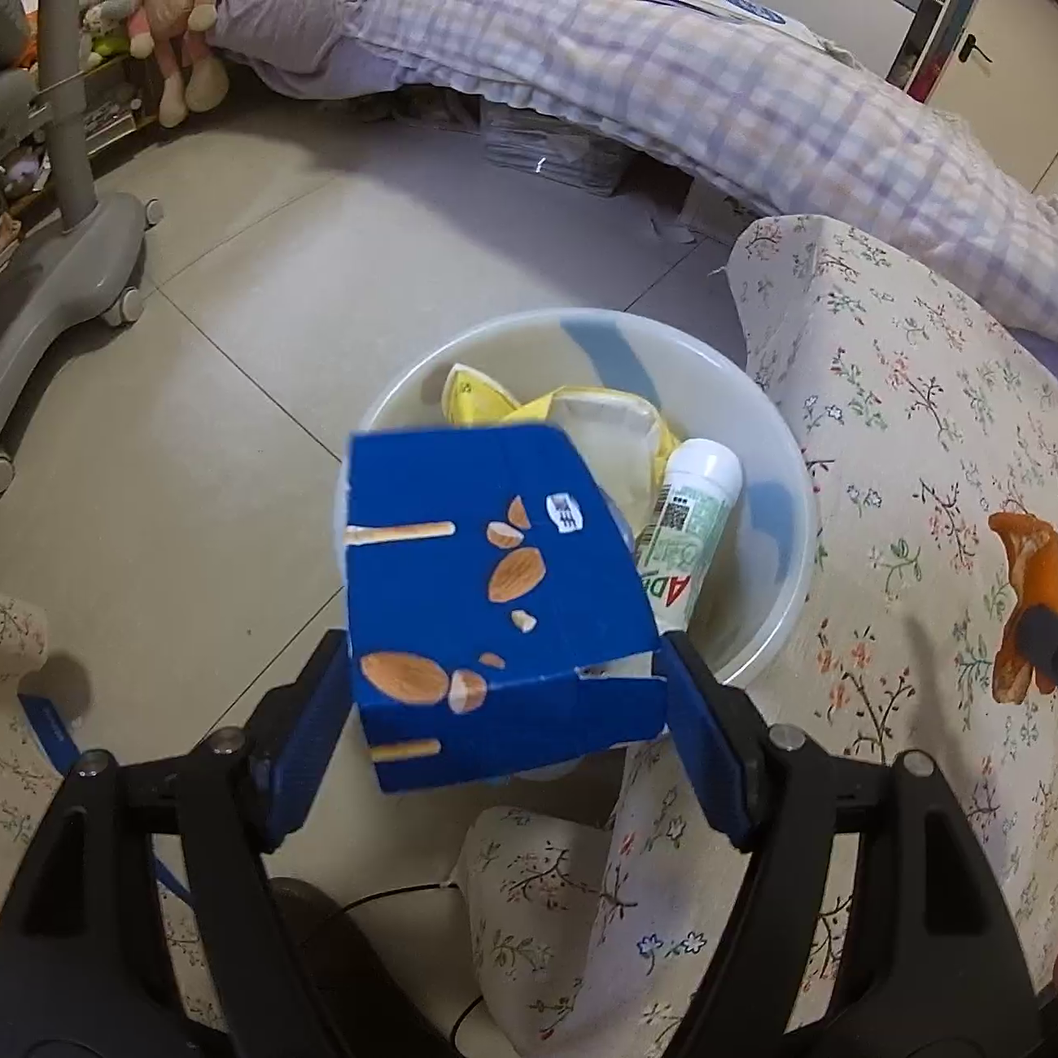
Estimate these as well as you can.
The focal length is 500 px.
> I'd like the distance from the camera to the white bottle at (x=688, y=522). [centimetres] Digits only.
19.6
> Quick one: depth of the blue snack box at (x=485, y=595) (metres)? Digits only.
0.112
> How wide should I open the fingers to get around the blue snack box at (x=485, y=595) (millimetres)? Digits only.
70
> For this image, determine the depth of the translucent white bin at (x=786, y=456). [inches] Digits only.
7.0
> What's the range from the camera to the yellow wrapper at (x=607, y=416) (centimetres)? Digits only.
20.1
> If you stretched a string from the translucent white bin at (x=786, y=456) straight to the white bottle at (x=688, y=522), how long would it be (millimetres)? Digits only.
49
